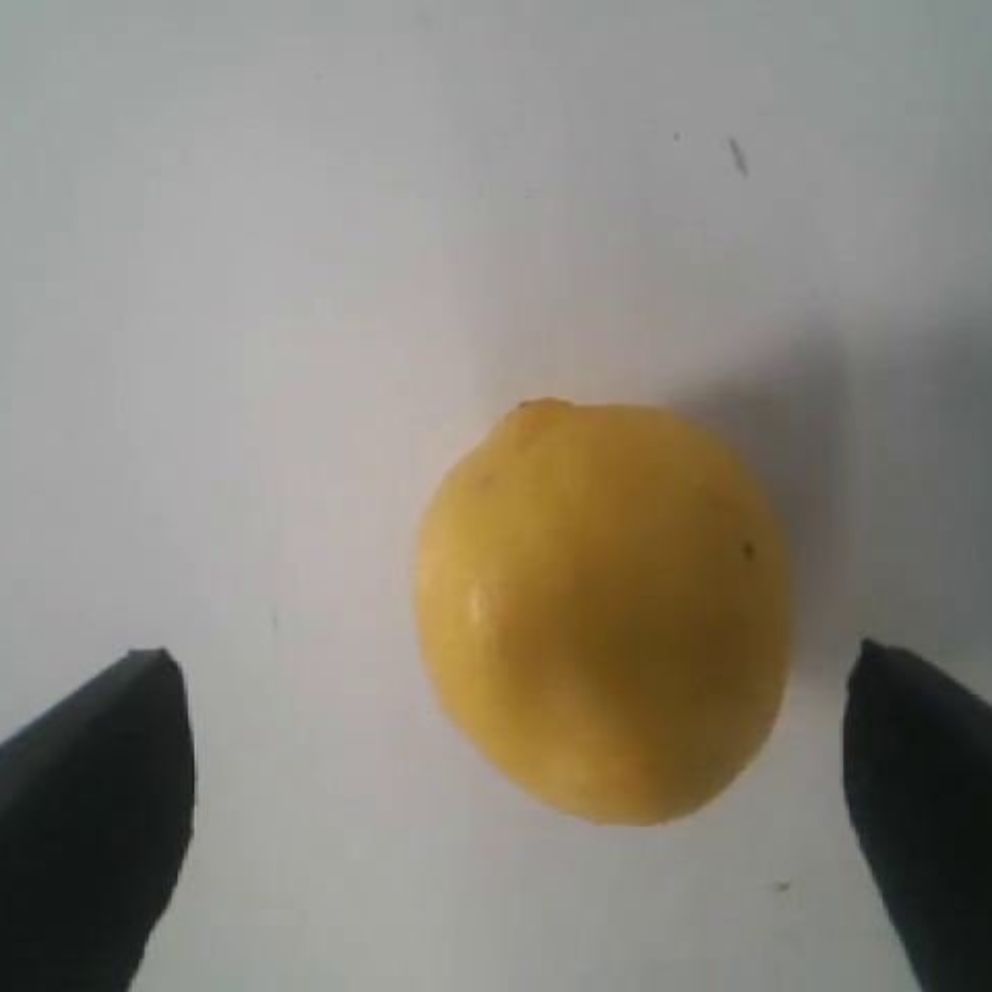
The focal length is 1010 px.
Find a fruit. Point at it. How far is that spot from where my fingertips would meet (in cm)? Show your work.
Where the fingertips would meet: pixel (518, 720), depth ≈ 12.0 cm
Fruit: pixel (606, 612), depth ≈ 13.4 cm
Forward = object depth - fingertip depth = 13.4 - 12.0 = 1.4 cm
Right of the fingertips ≈ 1.2 cm
Down from the fingertips ≈ -1.0 cm
Total distance = √(forward² + right² + down²) = √(1.4² + 1.2² + (-1.0)²) = 2.1 cm
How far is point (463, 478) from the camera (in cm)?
15.6
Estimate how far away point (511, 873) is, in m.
0.21
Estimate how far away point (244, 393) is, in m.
0.19
